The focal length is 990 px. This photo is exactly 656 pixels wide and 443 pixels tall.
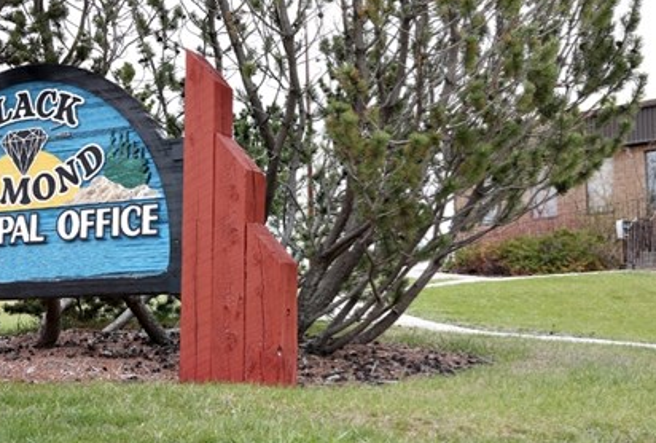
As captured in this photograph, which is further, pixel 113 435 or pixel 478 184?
pixel 478 184

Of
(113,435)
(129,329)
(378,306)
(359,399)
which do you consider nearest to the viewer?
(113,435)

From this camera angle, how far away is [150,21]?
10.4 m

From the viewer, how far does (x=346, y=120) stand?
762cm

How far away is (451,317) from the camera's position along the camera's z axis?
732 inches

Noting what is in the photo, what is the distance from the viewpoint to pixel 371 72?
9310 mm

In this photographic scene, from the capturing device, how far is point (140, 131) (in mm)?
8786

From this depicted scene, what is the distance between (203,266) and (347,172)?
148 cm

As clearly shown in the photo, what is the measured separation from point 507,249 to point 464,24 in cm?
2108

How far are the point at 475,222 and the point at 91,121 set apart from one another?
387 cm

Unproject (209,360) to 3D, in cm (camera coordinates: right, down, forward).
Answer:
(-98, 115, 808)

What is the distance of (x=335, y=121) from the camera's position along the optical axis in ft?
25.5

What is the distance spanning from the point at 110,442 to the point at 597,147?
21.6 feet

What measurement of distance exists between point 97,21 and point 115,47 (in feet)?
1.30

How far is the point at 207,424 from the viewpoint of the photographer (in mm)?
5651

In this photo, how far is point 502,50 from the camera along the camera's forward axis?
8372mm

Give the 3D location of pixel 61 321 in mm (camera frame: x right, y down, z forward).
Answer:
(-3229, 1204, 11871)

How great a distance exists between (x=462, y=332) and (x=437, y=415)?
386 inches

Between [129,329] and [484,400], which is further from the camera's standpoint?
[129,329]

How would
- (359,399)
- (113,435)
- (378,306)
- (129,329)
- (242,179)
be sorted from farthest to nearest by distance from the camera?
(129,329) → (378,306) → (242,179) → (359,399) → (113,435)

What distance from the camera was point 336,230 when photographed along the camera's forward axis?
9.62 m

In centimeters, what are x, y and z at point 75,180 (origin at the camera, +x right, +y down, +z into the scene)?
(-231, -37, 901)

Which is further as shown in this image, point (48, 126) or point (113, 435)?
point (48, 126)
